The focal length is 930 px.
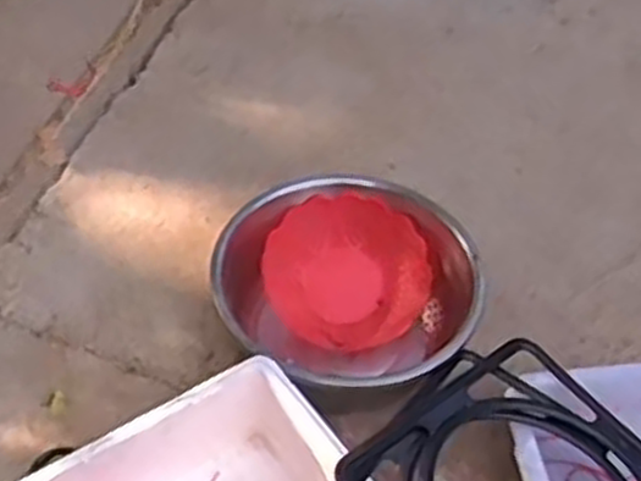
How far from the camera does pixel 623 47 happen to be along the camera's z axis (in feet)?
5.342

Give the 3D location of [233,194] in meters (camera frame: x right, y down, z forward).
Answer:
(-0.125, -0.065, 1.353)

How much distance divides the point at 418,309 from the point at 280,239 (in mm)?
206

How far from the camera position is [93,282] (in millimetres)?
1239

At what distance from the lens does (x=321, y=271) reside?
1234 mm

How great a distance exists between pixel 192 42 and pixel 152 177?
0.355 m

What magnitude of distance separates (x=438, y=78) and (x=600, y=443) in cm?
74.2

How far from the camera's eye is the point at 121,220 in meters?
1.311

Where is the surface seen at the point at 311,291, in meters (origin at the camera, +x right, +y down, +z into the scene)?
(-0.011, 0.068, 1.235)

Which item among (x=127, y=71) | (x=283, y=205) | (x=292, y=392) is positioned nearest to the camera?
(x=292, y=392)

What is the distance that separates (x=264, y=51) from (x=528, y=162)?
1.626ft

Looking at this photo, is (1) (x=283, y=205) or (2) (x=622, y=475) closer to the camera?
(2) (x=622, y=475)

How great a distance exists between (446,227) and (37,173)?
61.7 cm

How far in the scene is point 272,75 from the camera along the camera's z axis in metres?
1.598

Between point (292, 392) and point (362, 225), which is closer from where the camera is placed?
point (292, 392)

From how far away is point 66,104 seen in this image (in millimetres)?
1496

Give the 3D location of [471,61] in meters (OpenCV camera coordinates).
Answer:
(0.255, -0.300, 1.568)

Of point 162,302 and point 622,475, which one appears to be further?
point 162,302

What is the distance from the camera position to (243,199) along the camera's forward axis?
1.350 metres

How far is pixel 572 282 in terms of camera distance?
4.072 ft

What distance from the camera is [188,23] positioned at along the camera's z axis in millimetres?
1656

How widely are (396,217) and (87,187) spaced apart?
0.465 meters

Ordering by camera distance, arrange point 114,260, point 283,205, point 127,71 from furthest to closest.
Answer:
point 127,71, point 114,260, point 283,205
